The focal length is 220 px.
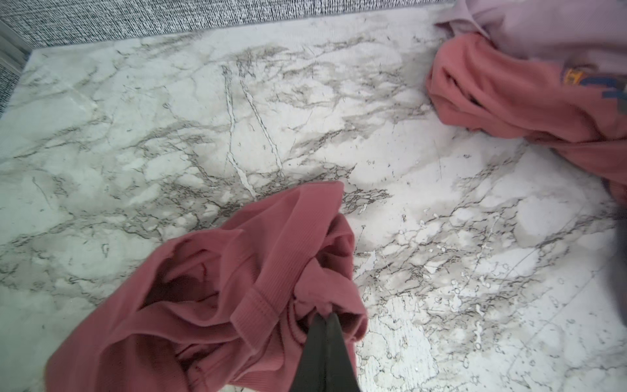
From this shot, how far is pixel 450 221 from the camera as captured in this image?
0.250 meters

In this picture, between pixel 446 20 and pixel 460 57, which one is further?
pixel 446 20

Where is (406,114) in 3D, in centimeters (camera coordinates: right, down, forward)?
(11.6, -11.2, 30.2)

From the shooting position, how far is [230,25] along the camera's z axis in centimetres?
39.5

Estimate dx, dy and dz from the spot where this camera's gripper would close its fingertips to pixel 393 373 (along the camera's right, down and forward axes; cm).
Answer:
(6.7, 9.9, 11.0)

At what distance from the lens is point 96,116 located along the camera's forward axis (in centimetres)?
31.8

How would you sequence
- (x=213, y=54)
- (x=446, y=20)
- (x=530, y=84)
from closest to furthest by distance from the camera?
1. (x=530, y=84)
2. (x=446, y=20)
3. (x=213, y=54)

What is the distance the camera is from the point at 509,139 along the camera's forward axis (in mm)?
268

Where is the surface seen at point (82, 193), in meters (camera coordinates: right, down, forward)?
(-0.304, -0.009, 0.277)

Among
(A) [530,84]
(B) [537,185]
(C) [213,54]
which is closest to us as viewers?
(A) [530,84]

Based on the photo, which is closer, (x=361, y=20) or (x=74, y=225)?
(x=74, y=225)

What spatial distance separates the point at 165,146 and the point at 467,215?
39.2 cm

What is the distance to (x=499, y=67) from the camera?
246 mm

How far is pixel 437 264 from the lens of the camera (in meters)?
0.235

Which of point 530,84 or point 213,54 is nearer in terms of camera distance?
point 530,84

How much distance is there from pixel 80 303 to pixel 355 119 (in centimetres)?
37.5

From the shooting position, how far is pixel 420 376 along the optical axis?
0.203 m

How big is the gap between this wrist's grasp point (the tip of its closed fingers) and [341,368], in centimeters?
3.0

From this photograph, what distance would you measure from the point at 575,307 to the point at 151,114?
0.553 metres

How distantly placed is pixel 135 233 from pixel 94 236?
0.159 ft

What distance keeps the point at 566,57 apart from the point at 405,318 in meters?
0.317

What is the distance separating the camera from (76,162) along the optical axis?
293mm

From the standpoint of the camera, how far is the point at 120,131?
30.8 centimetres

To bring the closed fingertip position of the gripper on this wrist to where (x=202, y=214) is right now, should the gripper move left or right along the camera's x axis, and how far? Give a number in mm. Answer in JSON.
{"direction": "left", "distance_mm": 144}

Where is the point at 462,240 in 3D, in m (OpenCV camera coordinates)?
(0.155, 0.041, 0.243)

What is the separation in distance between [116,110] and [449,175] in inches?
18.54

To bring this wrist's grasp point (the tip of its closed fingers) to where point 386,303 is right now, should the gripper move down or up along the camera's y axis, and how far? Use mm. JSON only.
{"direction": "down", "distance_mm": 47}
